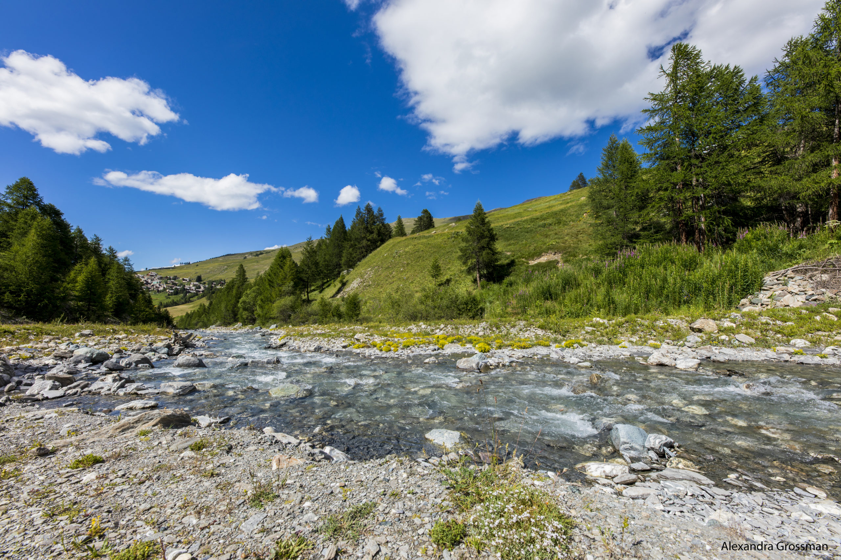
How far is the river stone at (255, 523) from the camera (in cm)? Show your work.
Edge pixels: (244, 532), (264, 512)
True size ≈ 28.7 cm
Size in the image = √((264 - 244)² + (532 - 512)²) = 28 px
Focal length ≈ 270 px
Distance = focal length × true size / size in the image = 270 × 28.7 / 28 = 276.8 cm
